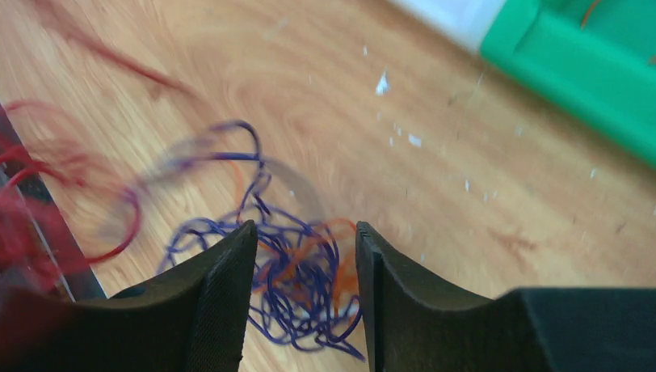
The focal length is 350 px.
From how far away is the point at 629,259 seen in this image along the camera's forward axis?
162 mm

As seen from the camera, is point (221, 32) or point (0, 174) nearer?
point (221, 32)

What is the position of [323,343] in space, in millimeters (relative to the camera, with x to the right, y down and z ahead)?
(-3, 84, 186)

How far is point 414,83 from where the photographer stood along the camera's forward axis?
0.691 feet

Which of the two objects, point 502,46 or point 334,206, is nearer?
point 502,46

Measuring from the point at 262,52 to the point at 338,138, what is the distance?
3.54 inches

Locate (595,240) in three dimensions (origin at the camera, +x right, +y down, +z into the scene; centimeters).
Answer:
(12.8, 2.6, 16.7)

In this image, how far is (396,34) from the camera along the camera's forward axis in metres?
0.22

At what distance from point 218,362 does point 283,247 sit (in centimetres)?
12.0

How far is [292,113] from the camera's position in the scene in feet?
0.74

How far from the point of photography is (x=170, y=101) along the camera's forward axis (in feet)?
0.84

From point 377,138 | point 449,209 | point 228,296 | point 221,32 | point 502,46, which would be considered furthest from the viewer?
point 221,32

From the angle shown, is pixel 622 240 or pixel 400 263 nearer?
pixel 400 263

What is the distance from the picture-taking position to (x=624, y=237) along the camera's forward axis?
6.47 inches

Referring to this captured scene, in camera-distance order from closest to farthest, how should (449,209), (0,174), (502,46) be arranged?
(502,46)
(449,209)
(0,174)

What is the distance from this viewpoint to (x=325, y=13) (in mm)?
241

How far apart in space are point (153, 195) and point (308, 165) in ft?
0.37

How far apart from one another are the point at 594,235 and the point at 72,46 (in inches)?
16.11

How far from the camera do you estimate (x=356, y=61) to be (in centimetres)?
22.5

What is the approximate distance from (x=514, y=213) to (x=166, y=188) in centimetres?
21.6

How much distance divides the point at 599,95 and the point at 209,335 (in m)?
0.17

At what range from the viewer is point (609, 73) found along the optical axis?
14.3 cm

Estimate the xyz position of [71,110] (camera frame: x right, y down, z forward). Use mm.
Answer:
(-214, -63, 282)
